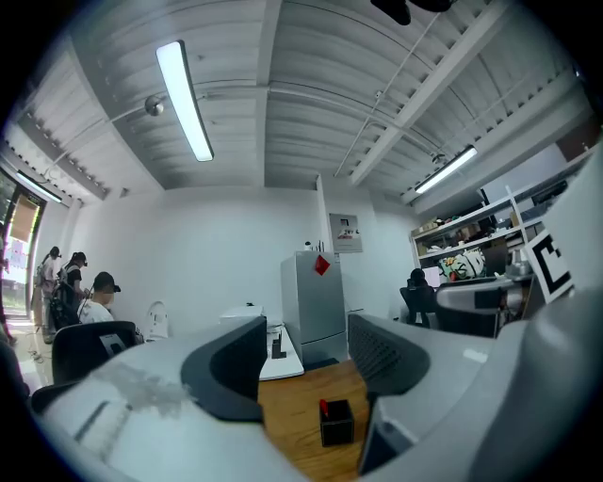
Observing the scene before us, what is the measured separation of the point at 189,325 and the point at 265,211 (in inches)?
70.35

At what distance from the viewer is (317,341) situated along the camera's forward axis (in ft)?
3.63

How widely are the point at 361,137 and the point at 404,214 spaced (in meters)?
1.98

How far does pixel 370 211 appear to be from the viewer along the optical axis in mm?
2120

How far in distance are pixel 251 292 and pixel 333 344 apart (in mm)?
1075

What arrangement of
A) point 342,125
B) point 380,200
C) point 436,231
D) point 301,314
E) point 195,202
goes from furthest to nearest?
point 380,200, point 436,231, point 195,202, point 342,125, point 301,314

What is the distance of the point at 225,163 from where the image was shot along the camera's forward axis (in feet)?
5.55

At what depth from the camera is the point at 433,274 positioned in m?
1.79

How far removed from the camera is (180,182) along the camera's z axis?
174.7 cm

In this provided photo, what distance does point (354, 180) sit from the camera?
6.794ft

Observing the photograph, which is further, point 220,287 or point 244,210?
point 244,210

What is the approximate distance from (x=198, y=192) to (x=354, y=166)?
7.902 ft

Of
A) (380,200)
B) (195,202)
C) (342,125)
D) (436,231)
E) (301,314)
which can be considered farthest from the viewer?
(380,200)

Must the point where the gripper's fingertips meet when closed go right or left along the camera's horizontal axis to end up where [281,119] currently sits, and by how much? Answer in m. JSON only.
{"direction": "left", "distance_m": 0.256}

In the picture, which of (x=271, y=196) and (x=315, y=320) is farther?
(x=271, y=196)

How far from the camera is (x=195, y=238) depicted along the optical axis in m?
1.60

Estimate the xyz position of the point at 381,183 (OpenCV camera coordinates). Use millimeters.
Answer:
(1429, -1136, 2345)

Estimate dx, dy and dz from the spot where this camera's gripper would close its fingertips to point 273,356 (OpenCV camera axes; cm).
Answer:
(-19.2, 62.2, 60.0)

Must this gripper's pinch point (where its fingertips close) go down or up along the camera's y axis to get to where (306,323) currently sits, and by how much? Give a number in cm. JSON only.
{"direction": "down", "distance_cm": 62.9}

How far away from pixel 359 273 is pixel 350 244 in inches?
16.06

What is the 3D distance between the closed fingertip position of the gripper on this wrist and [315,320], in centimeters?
122.0

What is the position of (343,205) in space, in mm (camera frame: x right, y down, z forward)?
(573, -562, 2008)

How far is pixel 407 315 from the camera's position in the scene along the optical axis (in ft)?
6.68

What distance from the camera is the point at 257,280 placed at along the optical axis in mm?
1663

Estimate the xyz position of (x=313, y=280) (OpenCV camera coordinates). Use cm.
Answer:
(7.9, 32.7, 125.2)

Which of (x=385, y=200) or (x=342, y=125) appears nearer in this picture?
(x=342, y=125)

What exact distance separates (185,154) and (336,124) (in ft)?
6.46
